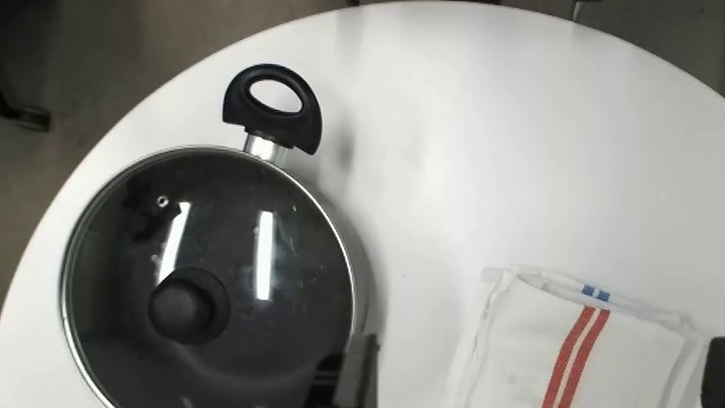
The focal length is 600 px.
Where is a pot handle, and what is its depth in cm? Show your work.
Location: (294, 129)
Edge pixels: (228, 86), (322, 122)
Apparent span = √((322 - 228)² + (122 - 86)²) = 101 px
Real span ≈ 7.6 cm
Depth = focal length · real span / apparent span = 600 · 7.6 / 101 = 45.1 cm
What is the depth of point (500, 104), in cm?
53.8
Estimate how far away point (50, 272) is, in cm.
62.7
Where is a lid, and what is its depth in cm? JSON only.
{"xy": [286, 321], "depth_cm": 58.3}
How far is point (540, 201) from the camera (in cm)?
54.3
